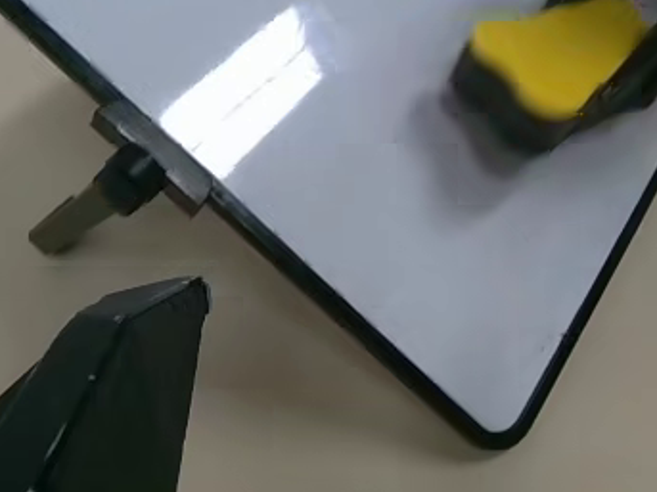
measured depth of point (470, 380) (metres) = 0.207
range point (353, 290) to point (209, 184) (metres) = 0.046
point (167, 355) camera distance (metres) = 0.090
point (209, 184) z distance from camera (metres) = 0.189
